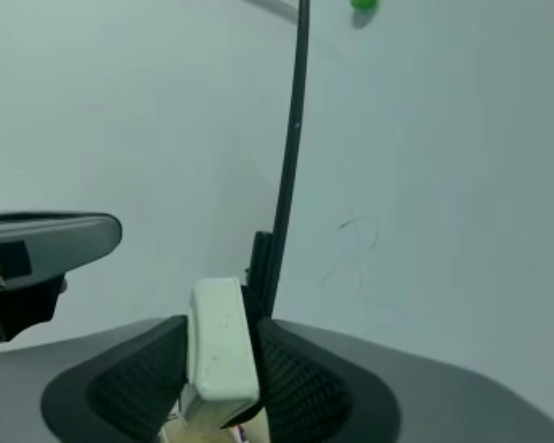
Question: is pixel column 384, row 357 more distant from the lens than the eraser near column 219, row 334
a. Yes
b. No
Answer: b. No

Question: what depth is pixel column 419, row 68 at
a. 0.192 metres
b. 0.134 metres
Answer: b. 0.134 metres

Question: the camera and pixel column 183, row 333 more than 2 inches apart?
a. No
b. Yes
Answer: b. Yes

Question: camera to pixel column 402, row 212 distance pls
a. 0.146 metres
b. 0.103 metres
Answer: a. 0.146 metres

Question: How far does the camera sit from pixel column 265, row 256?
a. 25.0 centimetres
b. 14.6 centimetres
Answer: a. 25.0 centimetres

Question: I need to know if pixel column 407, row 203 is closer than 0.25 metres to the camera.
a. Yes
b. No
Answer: a. Yes

